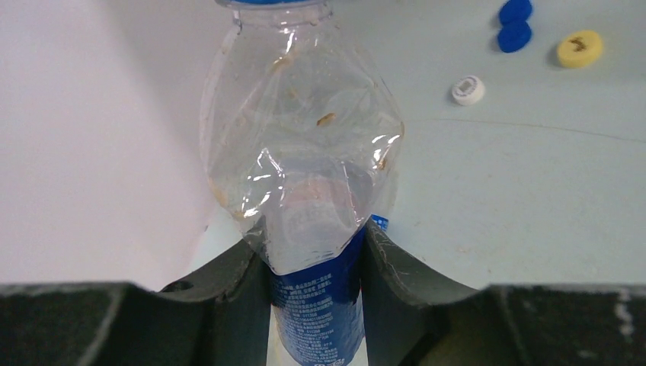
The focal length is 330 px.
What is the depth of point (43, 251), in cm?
55.8
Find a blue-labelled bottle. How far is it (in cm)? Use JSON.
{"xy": [302, 126], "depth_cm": 9.0}
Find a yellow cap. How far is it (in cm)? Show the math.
Pixel: (580, 49)
Endpoints: (574, 32), (585, 66)
Size in pixels = sqrt((585 - 574)^2 + (66 - 32)^2) = 36 px
Actual size ≈ 3.1 cm
Depth = focal length * actual size / size in pixels = 330 * 3.1 / 36 = 28.4 cm
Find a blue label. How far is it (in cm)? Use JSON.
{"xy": [315, 293], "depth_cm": 10.9}
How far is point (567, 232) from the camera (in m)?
0.249
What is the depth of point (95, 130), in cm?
55.6
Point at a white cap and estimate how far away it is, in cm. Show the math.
Pixel: (467, 91)
Endpoints: (462, 79), (474, 103)
Size in pixels = sqrt((474 - 462)^2 + (103 - 79)^2) = 27 px
Actual size ≈ 2.9 cm
Depth = focal length * actual size / size in pixels = 330 * 2.9 / 27 = 35.4 cm
